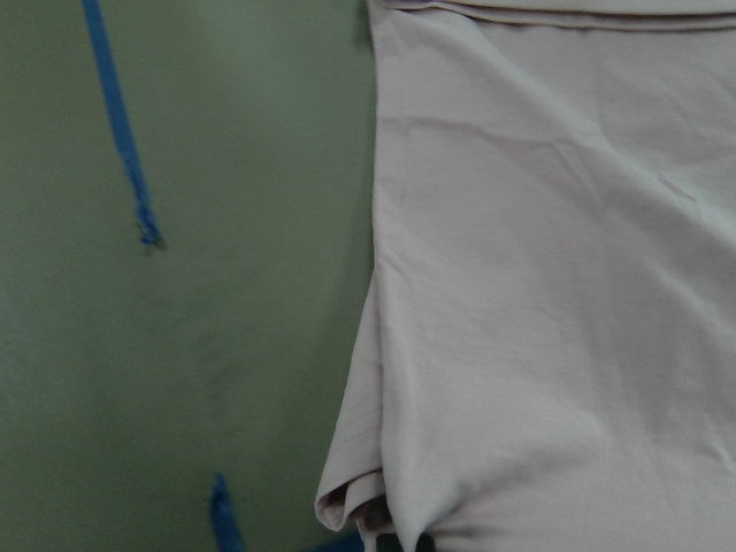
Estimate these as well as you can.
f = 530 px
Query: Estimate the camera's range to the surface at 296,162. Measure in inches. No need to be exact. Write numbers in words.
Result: ten inches
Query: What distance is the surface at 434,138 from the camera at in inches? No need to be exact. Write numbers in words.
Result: ten inches
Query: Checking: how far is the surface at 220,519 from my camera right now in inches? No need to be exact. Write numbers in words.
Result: eight inches
